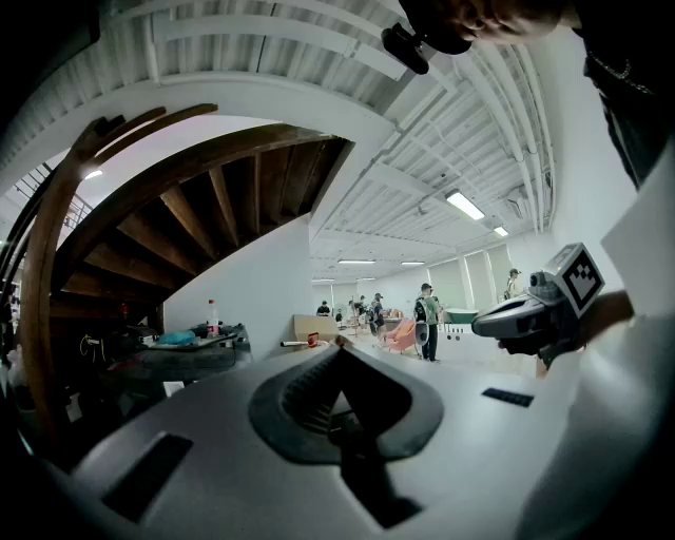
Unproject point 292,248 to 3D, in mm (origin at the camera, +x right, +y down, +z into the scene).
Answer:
(-609, -282, 2011)

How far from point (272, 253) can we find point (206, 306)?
3.176 feet

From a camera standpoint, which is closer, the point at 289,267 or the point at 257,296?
the point at 257,296

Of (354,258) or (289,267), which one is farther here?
(354,258)

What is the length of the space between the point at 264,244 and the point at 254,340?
44.64 inches

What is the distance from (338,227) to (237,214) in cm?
198.6

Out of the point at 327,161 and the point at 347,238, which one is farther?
the point at 347,238

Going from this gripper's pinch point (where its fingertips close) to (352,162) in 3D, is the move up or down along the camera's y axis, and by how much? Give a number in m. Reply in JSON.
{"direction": "up", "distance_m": 0.978}

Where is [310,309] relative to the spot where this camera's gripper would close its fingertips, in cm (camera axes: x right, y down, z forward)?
(-38.3, 46.6, 190.4)

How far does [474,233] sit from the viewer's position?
11.943 feet

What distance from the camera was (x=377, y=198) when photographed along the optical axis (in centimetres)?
218.7

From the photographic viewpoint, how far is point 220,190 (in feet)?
2.637

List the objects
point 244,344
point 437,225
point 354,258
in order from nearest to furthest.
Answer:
point 244,344
point 437,225
point 354,258

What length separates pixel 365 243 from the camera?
12.691ft

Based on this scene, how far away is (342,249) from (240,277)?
299.4 centimetres

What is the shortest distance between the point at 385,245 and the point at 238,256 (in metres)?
3.533

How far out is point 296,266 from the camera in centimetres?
201.0

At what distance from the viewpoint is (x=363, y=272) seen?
6.158 meters

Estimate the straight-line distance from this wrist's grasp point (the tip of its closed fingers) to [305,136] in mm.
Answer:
1149

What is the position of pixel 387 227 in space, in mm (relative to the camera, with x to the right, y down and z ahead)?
(1008, -893, 3174)

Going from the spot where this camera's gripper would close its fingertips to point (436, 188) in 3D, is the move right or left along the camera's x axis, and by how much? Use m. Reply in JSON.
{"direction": "right", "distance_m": 1.366}

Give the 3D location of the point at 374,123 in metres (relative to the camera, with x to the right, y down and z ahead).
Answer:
(0.242, -0.996, 0.839)

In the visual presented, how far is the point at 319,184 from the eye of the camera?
65.66 inches

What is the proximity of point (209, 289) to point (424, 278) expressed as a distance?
710.8cm

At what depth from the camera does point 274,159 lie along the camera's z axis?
3.103 feet

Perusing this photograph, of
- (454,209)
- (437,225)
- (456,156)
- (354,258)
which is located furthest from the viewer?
(354,258)

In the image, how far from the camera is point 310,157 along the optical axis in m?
1.139
